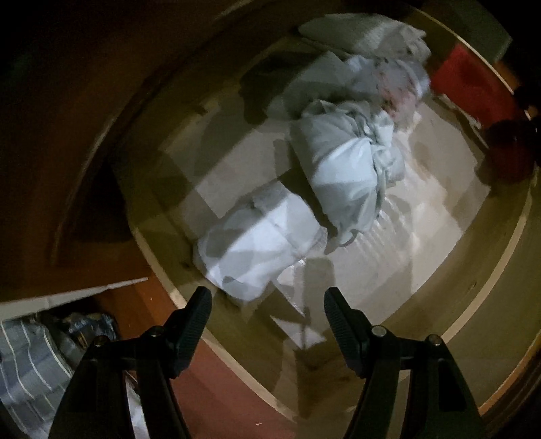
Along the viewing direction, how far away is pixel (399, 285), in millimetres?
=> 151 millimetres
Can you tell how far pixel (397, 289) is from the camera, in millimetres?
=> 152 millimetres
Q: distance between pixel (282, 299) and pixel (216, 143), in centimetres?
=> 15.2 centimetres
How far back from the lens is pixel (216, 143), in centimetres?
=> 17.6 centimetres
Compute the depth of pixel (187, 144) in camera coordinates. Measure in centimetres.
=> 18.2 centimetres
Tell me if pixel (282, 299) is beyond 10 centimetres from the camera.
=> yes
